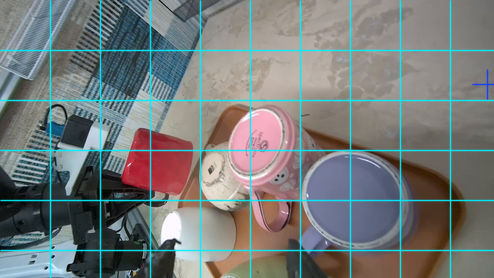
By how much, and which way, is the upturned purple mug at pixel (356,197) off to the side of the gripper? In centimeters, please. I'd say 10.1 cm to the right.
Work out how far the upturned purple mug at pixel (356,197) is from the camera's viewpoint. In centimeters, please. Close to 14.5 cm.
